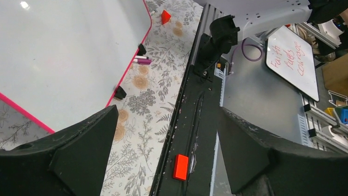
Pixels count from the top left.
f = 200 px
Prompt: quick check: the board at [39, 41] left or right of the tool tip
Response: left

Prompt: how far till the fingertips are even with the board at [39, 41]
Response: ~15.6 centimeters

